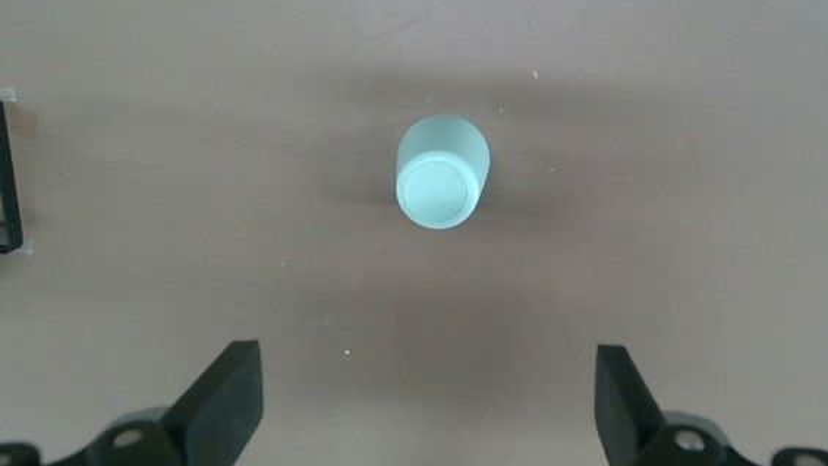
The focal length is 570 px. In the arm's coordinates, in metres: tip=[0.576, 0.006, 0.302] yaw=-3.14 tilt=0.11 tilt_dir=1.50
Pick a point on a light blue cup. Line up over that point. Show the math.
Light blue cup: pixel (444, 157)
Spot straight below the gripper: (455, 166)
Error right in the picture ≈ -0.007 m
Error up in the picture ≈ 0.006 m
Picture right, in the arm's axes = (cos(yaw), sin(yaw)) = (cos(-3.14), sin(-3.14)) = (-1.000, -0.002)
Picture up, in the arm's axes = (-sin(yaw), cos(yaw)) = (0.002, -1.000)
Move = error right × picture right + error up × picture up = -0.007 × (-1.000, -0.002) + 0.006 × (0.002, -1.000) = (0.007, -0.006) m
Target = tip + move = (0.576, 0.006) + (0.007, -0.006) = (0.583, 0.000) m
Length of the move = √(0.007² + (-0.006)²) = 0.009 m
Lined up before the move (within 0.02 m)? 0.009 < 0.02, so yes
